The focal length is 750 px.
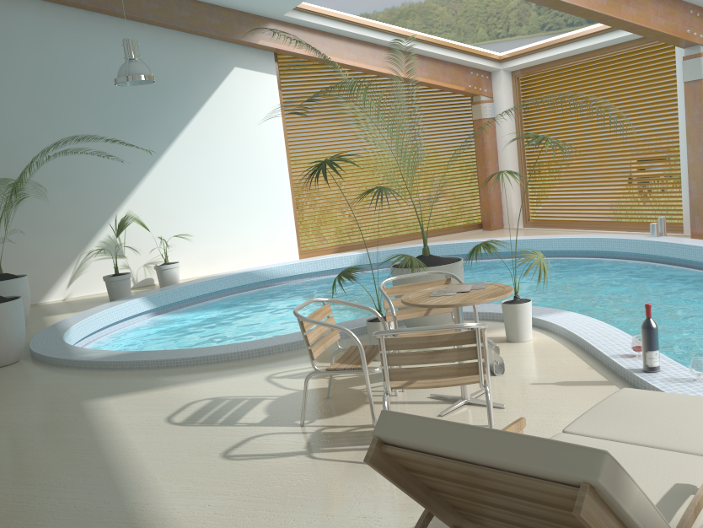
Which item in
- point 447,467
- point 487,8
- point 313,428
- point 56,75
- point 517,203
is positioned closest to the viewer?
point 447,467

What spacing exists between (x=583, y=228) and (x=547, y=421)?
9562 millimetres

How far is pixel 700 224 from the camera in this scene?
10458mm

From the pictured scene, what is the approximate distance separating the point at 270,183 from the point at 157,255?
2323mm

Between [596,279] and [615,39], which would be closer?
[596,279]

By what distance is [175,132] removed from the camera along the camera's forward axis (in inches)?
486

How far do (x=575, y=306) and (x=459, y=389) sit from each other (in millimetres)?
3788

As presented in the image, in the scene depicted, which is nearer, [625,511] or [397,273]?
[625,511]

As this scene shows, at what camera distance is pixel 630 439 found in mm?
2862

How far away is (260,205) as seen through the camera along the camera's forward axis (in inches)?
515

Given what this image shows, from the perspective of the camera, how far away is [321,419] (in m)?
4.78

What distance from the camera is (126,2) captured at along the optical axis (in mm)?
11578

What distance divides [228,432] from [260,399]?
2.13 feet

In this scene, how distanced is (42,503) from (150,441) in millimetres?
884

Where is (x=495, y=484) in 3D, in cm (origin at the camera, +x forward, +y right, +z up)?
(196, 38, -58)

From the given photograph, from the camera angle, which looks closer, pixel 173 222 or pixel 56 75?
pixel 56 75

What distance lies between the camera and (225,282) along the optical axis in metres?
11.9

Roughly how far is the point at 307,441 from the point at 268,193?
908 cm

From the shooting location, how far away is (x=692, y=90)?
1026 centimetres

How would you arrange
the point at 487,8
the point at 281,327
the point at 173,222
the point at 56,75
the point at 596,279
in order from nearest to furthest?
1. the point at 281,327
2. the point at 596,279
3. the point at 56,75
4. the point at 173,222
5. the point at 487,8

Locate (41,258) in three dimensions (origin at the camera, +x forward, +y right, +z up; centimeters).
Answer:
(1159, -482, 8)

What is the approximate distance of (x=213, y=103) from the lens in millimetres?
12602

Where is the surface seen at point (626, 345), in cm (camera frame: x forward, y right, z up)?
(541, 199, -59)
